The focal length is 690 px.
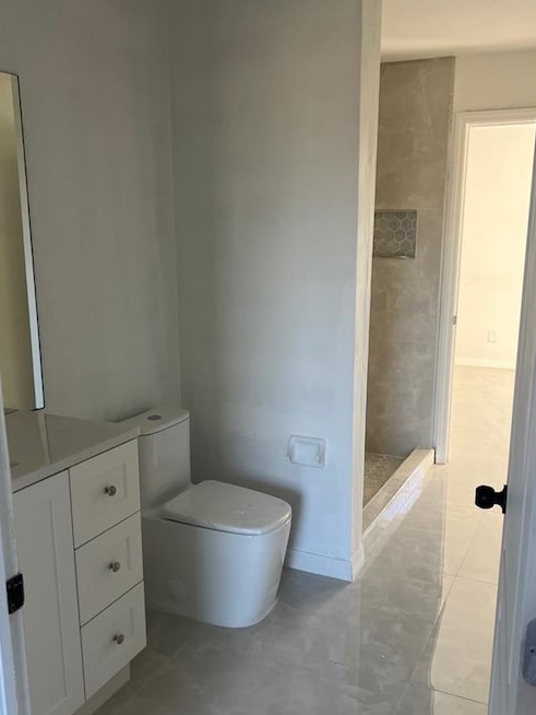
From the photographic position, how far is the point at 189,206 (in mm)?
2988

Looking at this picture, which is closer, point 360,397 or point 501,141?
point 360,397

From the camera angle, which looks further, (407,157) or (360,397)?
(407,157)

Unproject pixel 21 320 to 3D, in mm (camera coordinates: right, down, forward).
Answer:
(-805, -118, 2285)

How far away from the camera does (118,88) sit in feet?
8.67

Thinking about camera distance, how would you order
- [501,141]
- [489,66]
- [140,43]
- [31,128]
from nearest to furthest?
[31,128], [140,43], [489,66], [501,141]

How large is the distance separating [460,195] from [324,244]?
68.7 inches

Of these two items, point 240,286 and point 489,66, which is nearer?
point 240,286

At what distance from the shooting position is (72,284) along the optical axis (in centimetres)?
248

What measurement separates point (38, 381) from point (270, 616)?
49.1 inches

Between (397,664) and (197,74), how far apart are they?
238 cm

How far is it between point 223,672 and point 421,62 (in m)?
3.36

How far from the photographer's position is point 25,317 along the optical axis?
230cm

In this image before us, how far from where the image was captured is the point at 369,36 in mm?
2590

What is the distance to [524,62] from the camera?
383cm

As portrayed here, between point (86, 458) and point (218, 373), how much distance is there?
1.21 meters

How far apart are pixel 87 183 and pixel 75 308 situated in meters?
0.45

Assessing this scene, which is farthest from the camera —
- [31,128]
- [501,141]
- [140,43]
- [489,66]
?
[501,141]

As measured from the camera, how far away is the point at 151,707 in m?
2.13

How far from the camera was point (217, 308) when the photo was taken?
3.01 m

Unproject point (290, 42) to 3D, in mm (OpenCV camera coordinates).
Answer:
(87, -1182, 2667)

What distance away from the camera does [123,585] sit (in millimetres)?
2128

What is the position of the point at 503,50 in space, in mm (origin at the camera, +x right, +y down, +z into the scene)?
(1280, -1657, 3817)
